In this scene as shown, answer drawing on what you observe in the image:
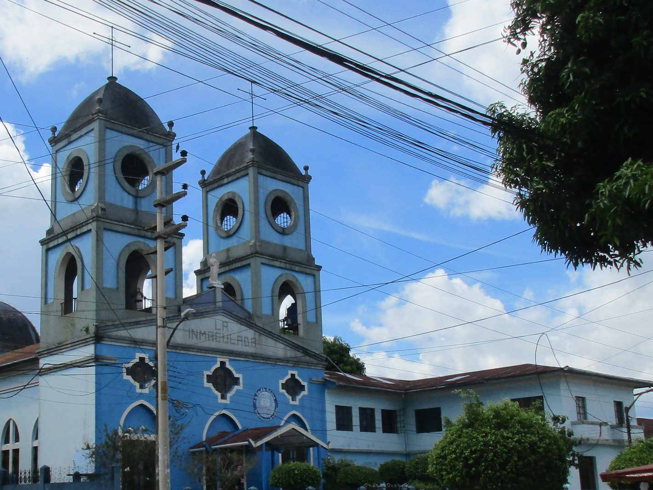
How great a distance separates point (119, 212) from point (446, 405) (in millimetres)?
19630

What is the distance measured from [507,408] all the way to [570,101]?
11.7m

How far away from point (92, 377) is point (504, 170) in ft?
74.8

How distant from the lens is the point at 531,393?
42.7m

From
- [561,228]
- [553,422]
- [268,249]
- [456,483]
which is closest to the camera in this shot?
[561,228]

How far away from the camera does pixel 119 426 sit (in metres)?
30.8

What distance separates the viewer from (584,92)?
10.4m

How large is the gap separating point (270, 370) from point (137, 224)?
8249mm

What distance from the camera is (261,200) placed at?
40.2 meters

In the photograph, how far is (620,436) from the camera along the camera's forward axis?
44853 mm

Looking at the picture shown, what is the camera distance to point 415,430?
151 ft

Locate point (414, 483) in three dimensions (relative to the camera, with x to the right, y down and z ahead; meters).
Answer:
(3.83, 10.34, 39.15)

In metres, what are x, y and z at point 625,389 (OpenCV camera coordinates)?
(14.74, 7.23, 46.19)

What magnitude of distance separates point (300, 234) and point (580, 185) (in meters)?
30.9

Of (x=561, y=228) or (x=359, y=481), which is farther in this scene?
(x=359, y=481)

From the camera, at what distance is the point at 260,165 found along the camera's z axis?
40.2 metres

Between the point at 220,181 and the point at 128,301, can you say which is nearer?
the point at 128,301

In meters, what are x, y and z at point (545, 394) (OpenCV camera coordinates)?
(10.01, 6.88, 42.30)

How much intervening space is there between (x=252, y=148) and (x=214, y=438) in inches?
535

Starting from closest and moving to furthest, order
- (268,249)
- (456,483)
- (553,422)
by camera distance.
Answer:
(456,483) → (553,422) → (268,249)

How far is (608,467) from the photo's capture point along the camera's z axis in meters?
39.2

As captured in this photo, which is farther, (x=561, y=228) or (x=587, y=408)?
(x=587, y=408)

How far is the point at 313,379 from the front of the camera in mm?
39514
